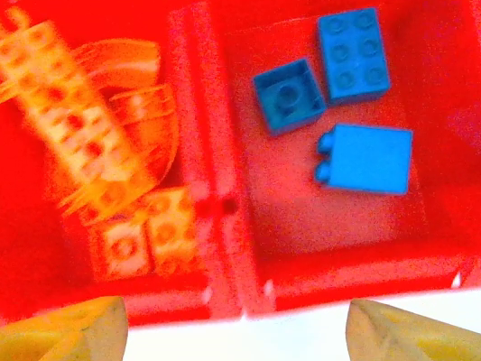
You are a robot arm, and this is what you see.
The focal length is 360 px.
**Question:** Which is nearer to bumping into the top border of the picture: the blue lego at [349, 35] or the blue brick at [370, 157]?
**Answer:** the blue lego

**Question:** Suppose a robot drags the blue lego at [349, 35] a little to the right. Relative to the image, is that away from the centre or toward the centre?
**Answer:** away from the centre

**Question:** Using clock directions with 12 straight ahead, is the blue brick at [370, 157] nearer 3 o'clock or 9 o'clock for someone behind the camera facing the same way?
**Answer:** 3 o'clock

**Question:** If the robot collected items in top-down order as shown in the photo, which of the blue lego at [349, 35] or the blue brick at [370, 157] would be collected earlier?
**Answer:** the blue lego

